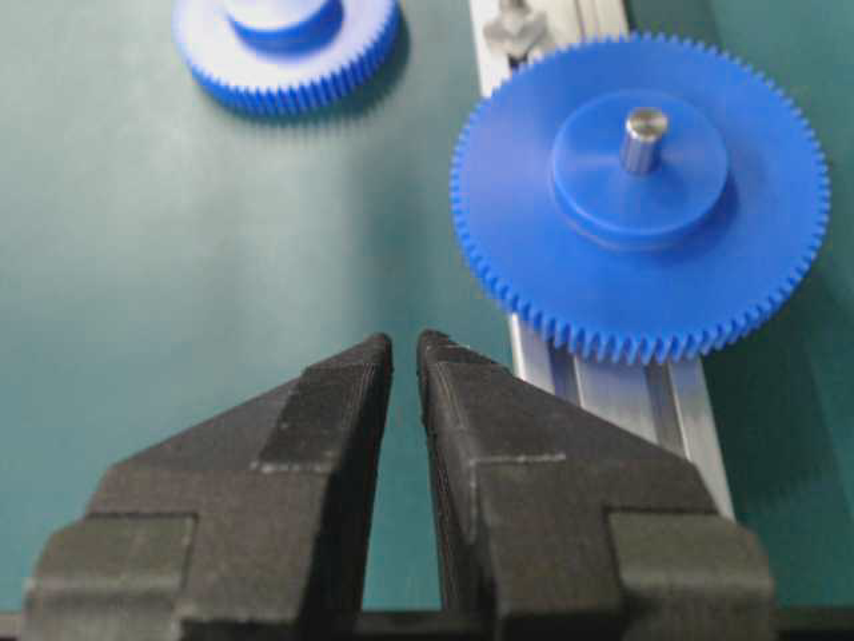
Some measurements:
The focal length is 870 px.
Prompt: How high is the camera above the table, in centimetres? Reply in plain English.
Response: The camera is 29.1cm above the table.

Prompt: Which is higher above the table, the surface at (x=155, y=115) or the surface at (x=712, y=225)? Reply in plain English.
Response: Of the surface at (x=155, y=115) and the surface at (x=712, y=225), the surface at (x=712, y=225) is higher.

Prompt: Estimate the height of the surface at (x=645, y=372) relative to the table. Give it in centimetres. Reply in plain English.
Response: Measured up from the table, the surface at (x=645, y=372) is at 2.3cm.

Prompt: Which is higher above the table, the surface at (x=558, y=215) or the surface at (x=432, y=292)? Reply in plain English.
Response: The one that's higher is the surface at (x=558, y=215).

